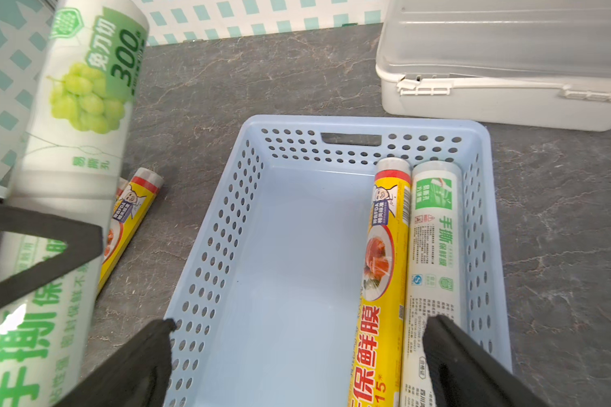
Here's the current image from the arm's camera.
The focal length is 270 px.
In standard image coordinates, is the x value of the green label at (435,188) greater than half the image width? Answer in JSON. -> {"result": "yes"}
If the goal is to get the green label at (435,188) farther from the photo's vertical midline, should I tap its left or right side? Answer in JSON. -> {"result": "left"}
